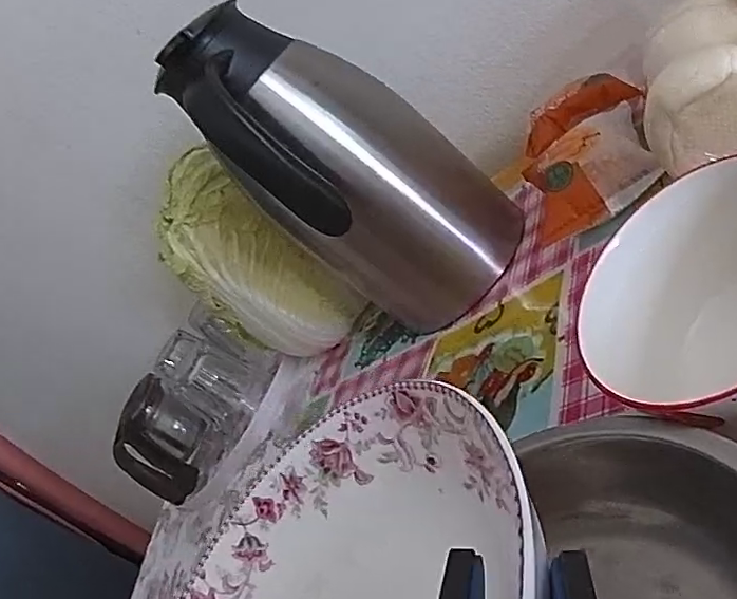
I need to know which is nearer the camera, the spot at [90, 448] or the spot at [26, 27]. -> The spot at [26, 27]
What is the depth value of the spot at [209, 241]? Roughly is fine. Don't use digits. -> Fifty-one centimetres
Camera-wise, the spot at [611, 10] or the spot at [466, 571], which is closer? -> The spot at [466, 571]
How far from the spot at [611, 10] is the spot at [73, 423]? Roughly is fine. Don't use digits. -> One hundred twenty-four centimetres
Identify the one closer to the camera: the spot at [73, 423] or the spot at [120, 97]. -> The spot at [120, 97]
